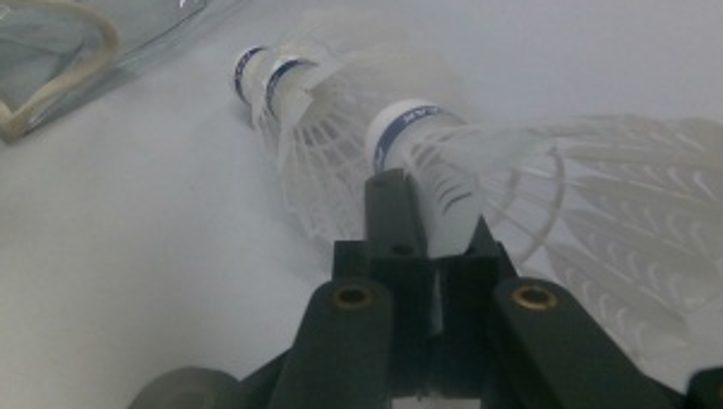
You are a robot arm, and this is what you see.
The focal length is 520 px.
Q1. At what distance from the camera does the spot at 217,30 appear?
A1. 0.275m or so.

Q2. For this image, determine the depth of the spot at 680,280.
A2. Somewhere near 0.118m.

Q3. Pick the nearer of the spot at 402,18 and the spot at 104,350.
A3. The spot at 104,350, I think.

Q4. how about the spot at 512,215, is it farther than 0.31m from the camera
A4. Nope

